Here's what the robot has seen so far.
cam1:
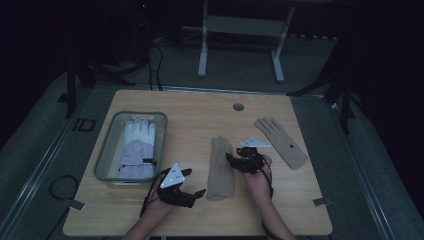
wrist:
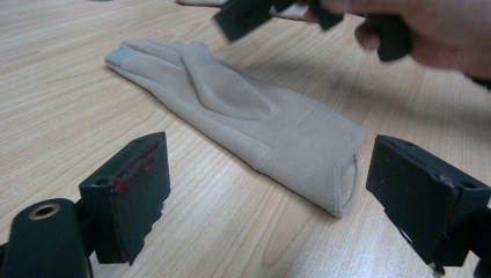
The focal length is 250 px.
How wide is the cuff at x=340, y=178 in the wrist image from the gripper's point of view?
Approx. 2.1 inches.
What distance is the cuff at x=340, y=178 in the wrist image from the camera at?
Approx. 6.0 inches.
